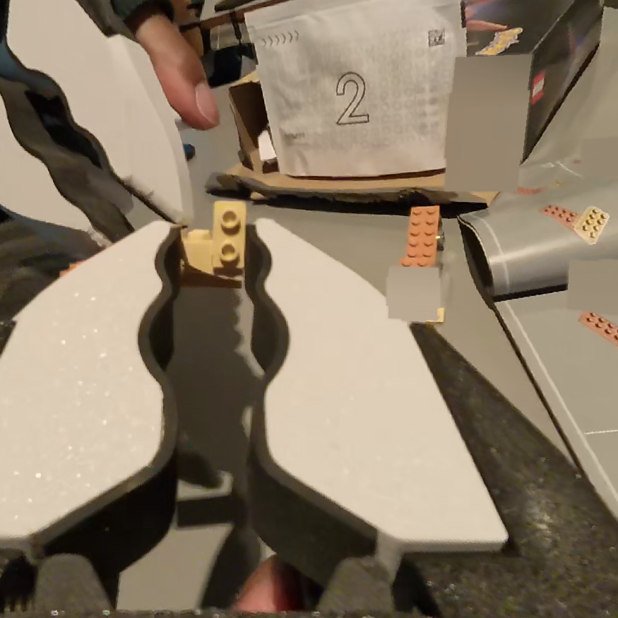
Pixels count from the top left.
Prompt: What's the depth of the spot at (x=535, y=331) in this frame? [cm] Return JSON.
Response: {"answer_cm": 31}

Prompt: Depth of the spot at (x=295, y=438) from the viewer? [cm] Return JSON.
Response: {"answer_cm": 8}

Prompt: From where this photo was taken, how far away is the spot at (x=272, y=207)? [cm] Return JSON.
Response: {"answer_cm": 48}

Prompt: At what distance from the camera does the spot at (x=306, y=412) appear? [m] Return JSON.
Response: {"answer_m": 0.08}

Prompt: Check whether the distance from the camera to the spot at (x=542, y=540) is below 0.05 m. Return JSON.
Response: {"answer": false}

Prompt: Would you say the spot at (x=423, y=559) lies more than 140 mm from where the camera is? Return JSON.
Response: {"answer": false}

